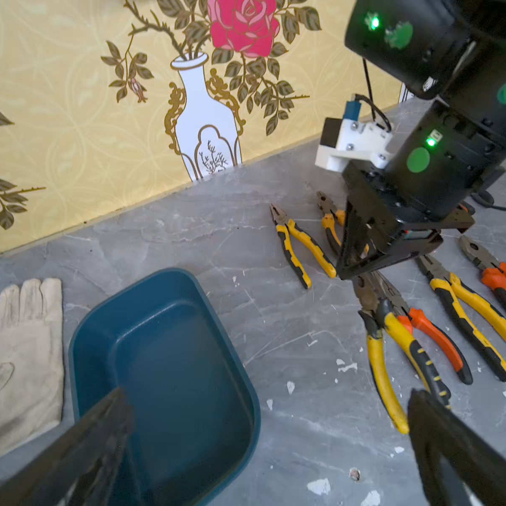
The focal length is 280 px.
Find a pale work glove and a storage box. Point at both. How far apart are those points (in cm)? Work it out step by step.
Pale work glove: at (6, 372), depth ~ 38.6 cm
Storage box: at (173, 351), depth ~ 37.7 cm
Offset in the image plane ~ 23.3 cm
Depth offset = 38.6 - 37.7 = 0.9 cm
Straight-line distance = sqrt(offset in the image plane**2 + depth offset**2) = sqrt(23.3**2 + 0.9**2) = 23.3 cm
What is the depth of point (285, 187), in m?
0.554
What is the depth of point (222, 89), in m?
0.541
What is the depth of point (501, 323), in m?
0.333
